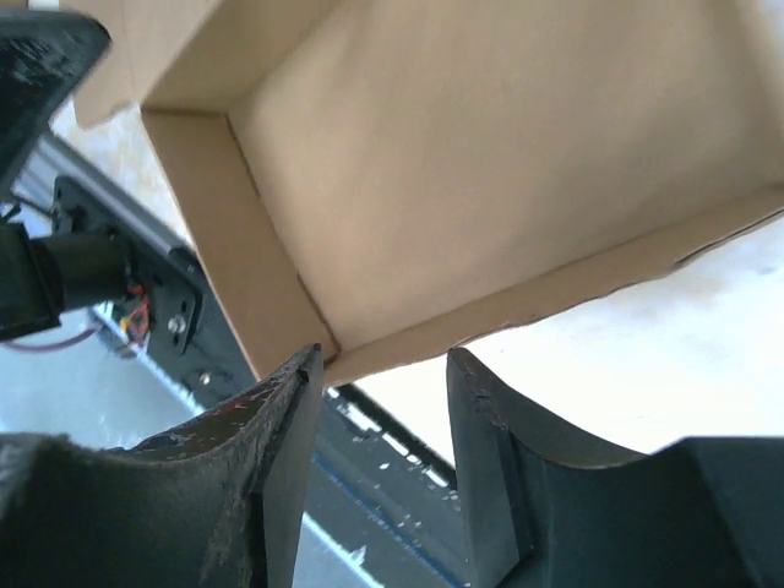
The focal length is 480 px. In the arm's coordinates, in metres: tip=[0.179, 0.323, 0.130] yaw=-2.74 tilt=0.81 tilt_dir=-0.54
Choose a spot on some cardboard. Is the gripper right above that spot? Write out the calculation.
Cardboard: at (407, 180)
Where the gripper would land: (496, 292)
Offset right in the image ≈ -0.056 m
Offset up in the image ≈ 0.053 m
Image right, in the arm's axes = (cos(yaw), sin(yaw)) = (cos(-2.74), sin(-2.74)) = (-0.920, -0.391)
Image up, in the arm's axes = (-sin(yaw), cos(yaw)) = (0.391, -0.920)
Move = offset right × image right + offset up × image up = -0.056 × (-0.920, -0.391) + 0.053 × (0.391, -0.920) = (0.072, -0.027) m
Target = tip + move = (0.179, 0.323) + (0.072, -0.027) = (0.251, 0.296) m
Length of the move = √(0.072² + (-0.027)²) = 0.077 m
Lined up (within 0.02 m)? 0.077 ≥ 0.02, so no
